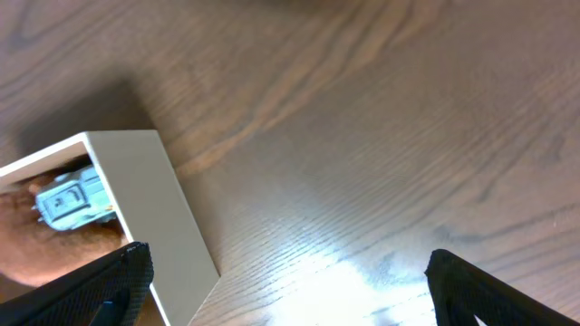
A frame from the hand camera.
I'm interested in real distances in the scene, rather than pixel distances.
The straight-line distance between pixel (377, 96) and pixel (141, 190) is 24.0 centimeters.
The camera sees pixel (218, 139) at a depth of 31.9 centimeters.
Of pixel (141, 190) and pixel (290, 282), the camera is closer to pixel (141, 190).
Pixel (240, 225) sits 32.8 centimeters from the camera.
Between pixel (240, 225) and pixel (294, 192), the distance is 7.1 centimeters.
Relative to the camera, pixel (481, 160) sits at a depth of 28.7 centimeters.
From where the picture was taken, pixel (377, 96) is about 29.3 centimeters away.
